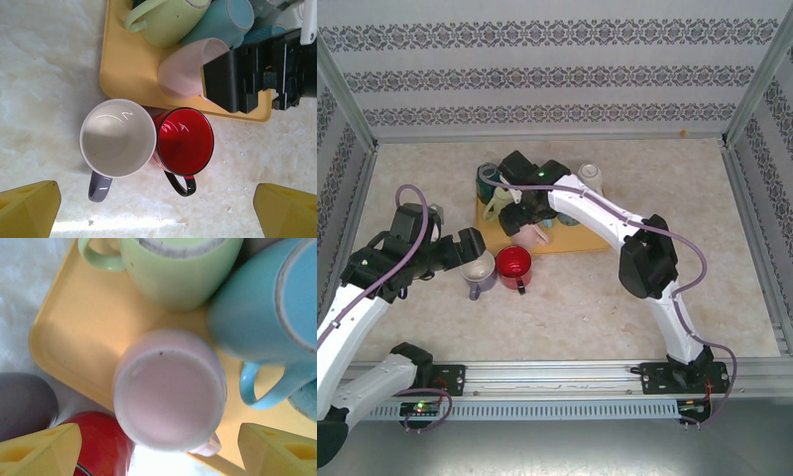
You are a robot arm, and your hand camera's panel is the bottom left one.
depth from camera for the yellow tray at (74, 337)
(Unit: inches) About 7.8 in
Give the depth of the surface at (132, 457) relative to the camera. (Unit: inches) About 8.3 in
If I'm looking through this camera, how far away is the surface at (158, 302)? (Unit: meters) About 0.156 m
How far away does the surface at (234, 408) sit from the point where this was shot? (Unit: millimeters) About 194 mm
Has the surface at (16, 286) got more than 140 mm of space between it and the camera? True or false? True
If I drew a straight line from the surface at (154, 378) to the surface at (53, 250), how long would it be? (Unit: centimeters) About 18.6 cm
